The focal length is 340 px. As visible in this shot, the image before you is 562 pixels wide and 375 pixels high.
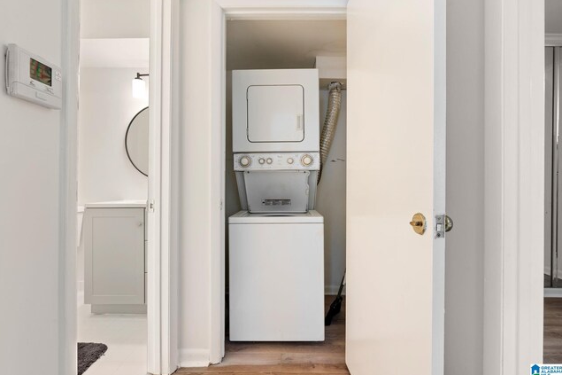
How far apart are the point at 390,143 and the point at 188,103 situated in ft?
3.94

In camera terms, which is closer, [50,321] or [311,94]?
[50,321]

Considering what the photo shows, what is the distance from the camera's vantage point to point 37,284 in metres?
0.77

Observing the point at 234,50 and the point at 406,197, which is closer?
the point at 406,197

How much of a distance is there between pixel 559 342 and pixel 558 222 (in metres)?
1.15

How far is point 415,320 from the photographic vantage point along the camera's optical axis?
3.36 feet

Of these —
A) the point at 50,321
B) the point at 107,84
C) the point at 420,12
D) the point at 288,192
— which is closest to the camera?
the point at 50,321

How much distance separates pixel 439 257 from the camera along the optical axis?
3.05 feet

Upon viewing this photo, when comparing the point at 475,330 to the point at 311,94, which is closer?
the point at 475,330

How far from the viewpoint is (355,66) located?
1709 mm

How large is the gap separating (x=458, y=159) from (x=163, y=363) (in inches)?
67.6

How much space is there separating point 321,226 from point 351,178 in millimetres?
514

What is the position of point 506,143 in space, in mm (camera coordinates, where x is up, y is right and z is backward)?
(131, 665, -1003)

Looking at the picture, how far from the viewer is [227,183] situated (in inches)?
127

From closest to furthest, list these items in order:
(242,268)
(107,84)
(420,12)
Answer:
1. (420,12)
2. (242,268)
3. (107,84)

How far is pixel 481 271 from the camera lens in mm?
1116

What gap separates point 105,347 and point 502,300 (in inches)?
85.8

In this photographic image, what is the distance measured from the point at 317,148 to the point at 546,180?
196cm

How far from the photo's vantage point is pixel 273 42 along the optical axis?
8.67 ft

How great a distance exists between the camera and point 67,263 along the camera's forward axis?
0.88 meters

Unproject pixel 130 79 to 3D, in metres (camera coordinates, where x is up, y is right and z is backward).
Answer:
(1.01, -1.41, -3.19)

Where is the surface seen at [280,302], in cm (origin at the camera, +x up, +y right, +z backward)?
(-73, -1, -215)

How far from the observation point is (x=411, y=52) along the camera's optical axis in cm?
105
